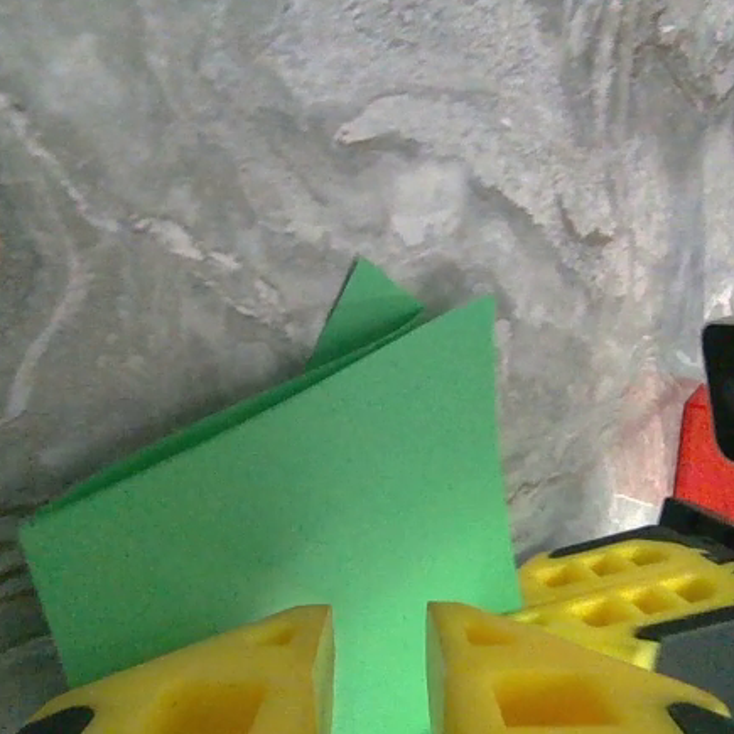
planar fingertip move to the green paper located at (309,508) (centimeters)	left by 1; up by 1
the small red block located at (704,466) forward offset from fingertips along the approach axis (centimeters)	19
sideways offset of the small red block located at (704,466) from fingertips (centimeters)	right by 15
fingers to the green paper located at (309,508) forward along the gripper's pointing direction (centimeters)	2
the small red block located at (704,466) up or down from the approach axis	down
